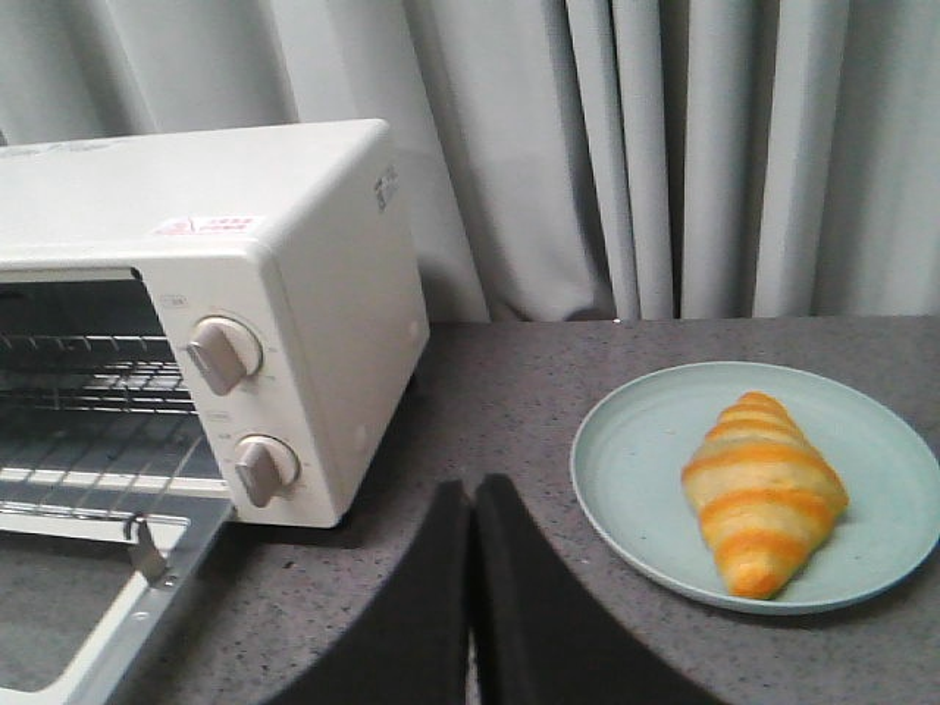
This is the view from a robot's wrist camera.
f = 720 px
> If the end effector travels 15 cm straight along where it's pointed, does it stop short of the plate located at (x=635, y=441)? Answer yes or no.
Yes
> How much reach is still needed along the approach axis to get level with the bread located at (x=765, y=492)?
About 218 mm
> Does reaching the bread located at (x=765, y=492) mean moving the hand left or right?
Right
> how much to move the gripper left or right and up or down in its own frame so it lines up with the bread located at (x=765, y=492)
151 mm right, 134 mm down
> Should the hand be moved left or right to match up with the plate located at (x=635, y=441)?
Right
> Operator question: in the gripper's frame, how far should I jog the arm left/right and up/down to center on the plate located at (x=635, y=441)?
108 mm right, 159 mm down
